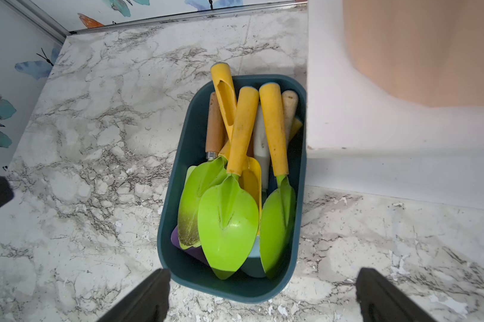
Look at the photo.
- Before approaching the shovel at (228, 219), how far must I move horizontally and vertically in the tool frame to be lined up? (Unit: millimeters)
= left 32 / down 49
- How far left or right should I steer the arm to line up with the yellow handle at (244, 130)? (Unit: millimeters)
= left 18
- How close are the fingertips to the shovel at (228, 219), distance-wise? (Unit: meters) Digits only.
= 0.117
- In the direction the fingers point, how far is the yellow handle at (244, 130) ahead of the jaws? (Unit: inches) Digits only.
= 6.4
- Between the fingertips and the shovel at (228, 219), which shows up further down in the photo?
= the fingertips
